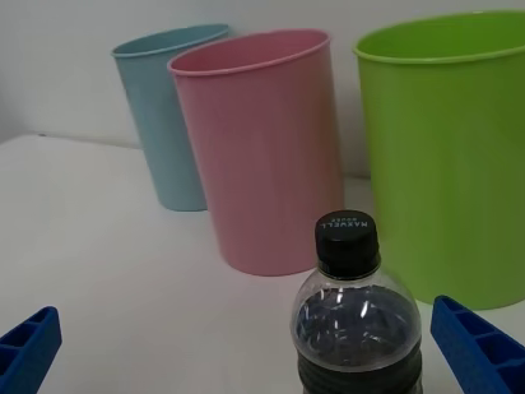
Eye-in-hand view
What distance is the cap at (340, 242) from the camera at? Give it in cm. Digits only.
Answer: 23.5
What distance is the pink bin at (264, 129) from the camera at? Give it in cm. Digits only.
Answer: 45.7
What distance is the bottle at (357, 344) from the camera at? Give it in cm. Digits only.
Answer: 24.5
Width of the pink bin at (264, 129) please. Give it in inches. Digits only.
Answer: 5.7
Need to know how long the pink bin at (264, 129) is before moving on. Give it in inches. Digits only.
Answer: 10.5
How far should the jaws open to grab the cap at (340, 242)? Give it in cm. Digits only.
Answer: 2.9
